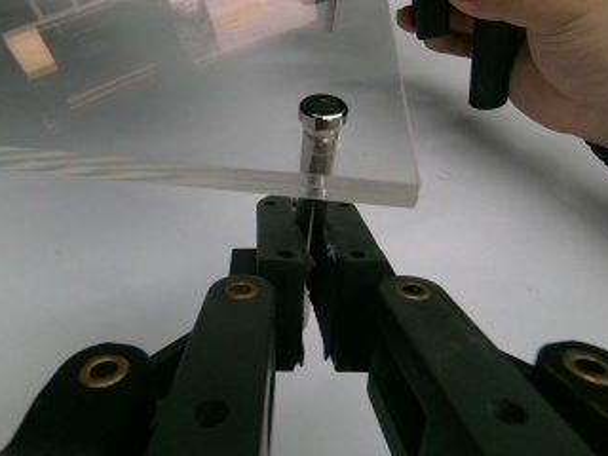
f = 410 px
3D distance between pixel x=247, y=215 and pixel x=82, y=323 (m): 0.082
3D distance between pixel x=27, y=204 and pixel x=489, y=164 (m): 0.266
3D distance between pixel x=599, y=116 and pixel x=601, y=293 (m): 0.098
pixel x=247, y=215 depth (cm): 18.8
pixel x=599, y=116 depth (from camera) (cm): 23.9
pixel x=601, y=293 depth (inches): 9.5
